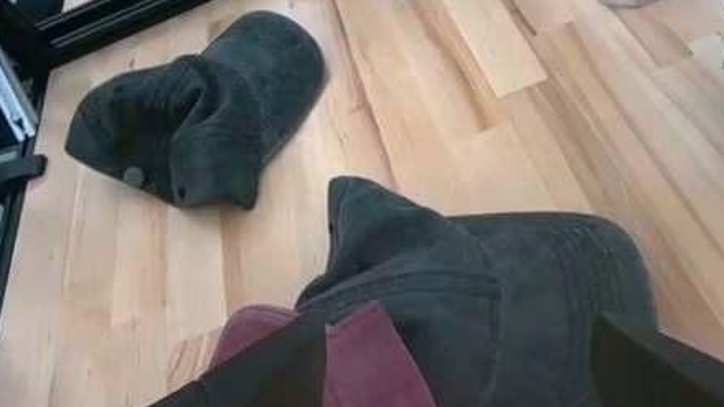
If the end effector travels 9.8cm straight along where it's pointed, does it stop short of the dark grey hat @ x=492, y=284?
Yes.
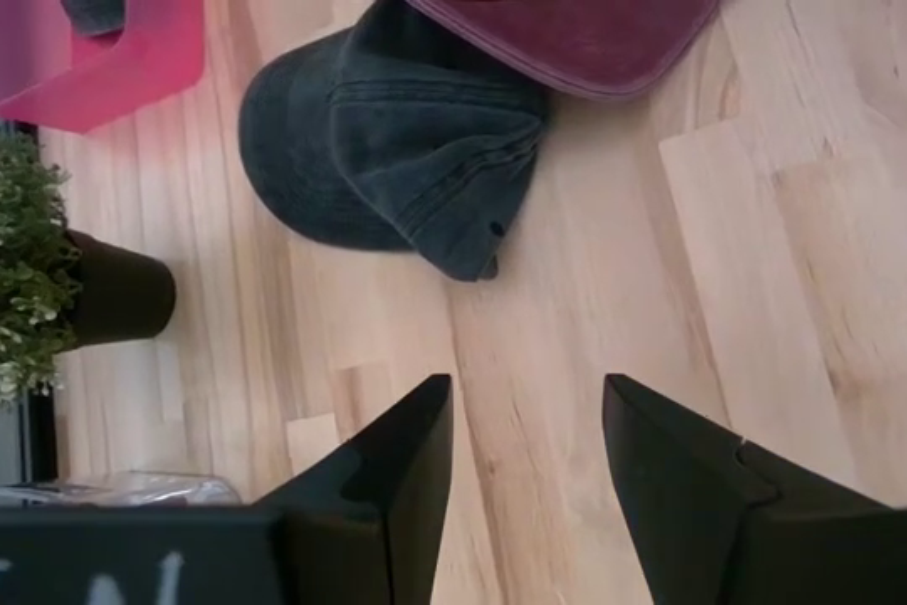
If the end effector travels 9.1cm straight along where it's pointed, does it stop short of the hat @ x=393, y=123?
Yes.
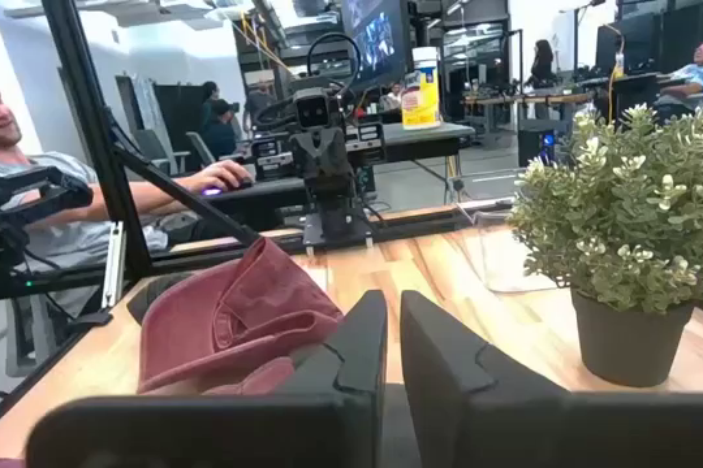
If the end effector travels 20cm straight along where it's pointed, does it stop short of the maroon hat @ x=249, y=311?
Yes.
